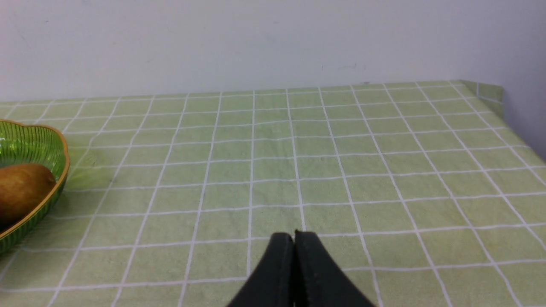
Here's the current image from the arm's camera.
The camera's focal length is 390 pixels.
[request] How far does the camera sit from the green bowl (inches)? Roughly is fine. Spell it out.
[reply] Sixteen inches
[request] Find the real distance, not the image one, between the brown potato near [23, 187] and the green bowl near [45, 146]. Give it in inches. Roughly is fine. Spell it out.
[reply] Four inches
